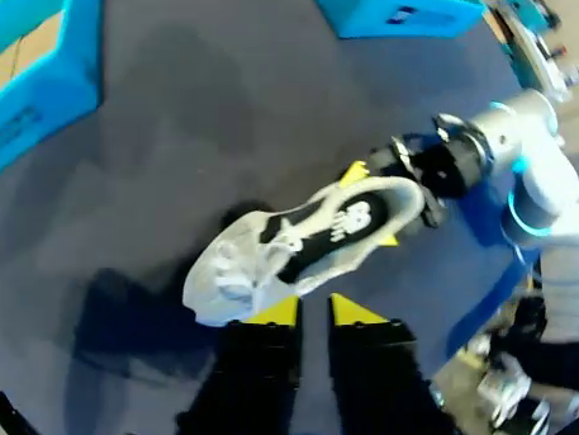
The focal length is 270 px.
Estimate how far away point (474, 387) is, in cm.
135.7
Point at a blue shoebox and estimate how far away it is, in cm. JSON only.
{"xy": [362, 8], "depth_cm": 34.1}
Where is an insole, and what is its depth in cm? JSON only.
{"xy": [362, 214], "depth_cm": 33.2}
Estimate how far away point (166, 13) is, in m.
0.325
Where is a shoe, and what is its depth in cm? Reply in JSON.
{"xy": [266, 256], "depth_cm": 25.1}
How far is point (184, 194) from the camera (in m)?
0.309
